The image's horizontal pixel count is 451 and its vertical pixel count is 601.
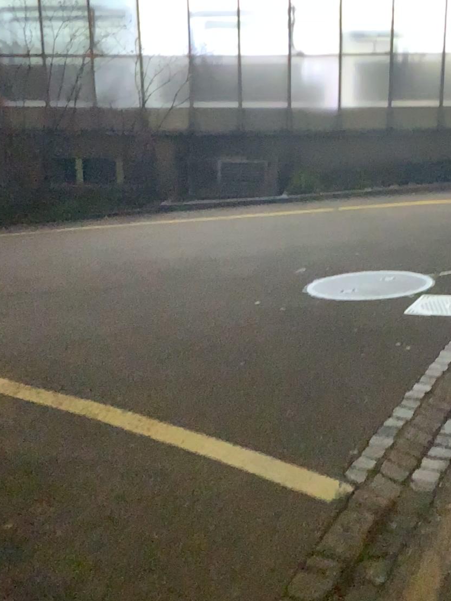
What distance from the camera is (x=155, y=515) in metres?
3.04

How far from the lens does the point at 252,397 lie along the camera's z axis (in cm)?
419

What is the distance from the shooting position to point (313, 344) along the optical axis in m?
4.91

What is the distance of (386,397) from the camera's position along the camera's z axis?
409cm

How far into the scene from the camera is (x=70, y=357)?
4.94 m

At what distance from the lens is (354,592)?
259 cm

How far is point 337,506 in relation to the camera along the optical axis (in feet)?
10.1

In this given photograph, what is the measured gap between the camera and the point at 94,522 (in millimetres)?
2991
